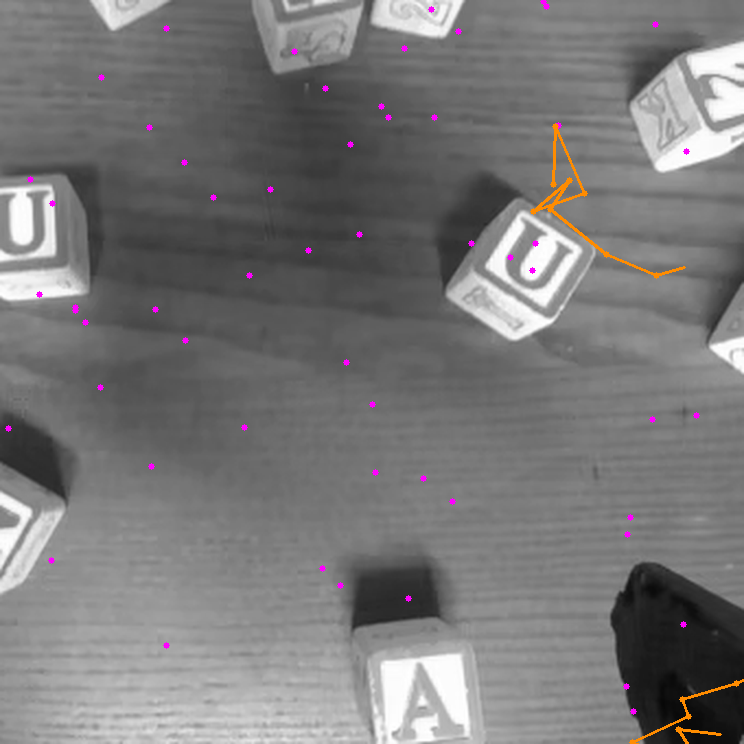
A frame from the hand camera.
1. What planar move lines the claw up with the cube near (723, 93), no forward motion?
Slide 14.8cm to the right and 4.8cm up.
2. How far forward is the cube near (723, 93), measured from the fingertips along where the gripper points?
Still 17.2cm.
